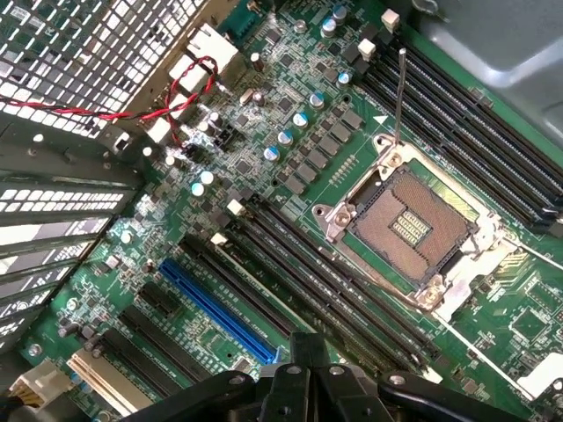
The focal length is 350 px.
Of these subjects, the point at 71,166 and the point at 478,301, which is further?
the point at 478,301

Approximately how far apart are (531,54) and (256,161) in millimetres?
152

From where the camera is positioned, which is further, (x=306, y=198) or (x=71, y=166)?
(x=306, y=198)

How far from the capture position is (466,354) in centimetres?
20.8

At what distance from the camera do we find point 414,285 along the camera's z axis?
0.206m

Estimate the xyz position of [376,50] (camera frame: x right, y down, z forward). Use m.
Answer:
(0.053, -0.092, 0.193)

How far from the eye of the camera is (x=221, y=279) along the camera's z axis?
20.9cm

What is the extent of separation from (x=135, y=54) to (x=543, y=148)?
230 mm

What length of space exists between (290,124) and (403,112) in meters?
0.067

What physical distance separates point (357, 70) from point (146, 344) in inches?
8.37

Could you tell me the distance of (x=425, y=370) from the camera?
19.6cm

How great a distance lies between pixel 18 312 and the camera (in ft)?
0.671

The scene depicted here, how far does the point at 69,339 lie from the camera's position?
228 mm

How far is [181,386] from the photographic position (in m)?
0.224

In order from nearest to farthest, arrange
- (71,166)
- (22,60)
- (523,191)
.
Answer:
(22,60) → (71,166) → (523,191)

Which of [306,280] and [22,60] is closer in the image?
[22,60]

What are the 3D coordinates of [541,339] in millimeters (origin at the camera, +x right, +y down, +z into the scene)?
(156, 75, 205)

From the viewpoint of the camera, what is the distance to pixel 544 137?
20.1 centimetres

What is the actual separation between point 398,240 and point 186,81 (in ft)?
0.499

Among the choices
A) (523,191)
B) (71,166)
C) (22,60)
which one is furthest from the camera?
(523,191)

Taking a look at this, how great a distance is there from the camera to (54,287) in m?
0.223

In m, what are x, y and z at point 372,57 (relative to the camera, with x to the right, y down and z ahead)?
(0.051, -0.088, 0.192)

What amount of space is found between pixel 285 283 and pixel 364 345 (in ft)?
0.203
